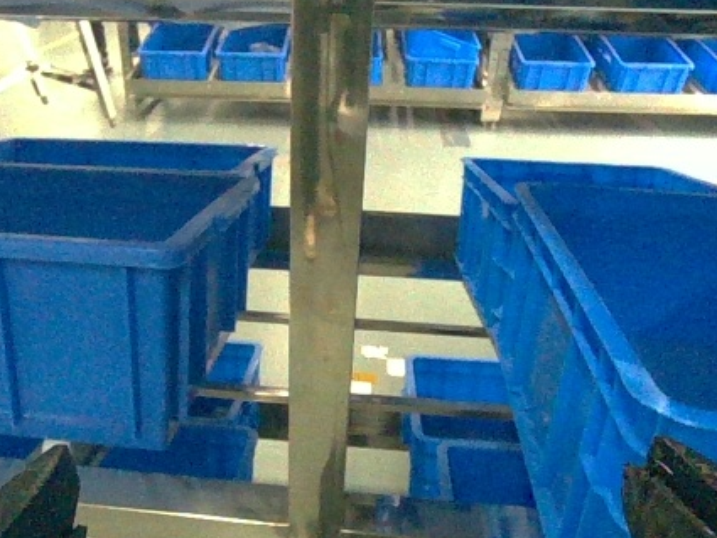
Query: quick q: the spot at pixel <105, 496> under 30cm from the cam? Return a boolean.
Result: False
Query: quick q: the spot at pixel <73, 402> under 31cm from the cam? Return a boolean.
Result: False
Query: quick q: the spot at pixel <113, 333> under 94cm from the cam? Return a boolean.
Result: True
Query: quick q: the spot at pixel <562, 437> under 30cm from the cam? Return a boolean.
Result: False
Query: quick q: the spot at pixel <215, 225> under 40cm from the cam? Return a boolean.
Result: False
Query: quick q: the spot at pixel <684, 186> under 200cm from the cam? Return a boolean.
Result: True
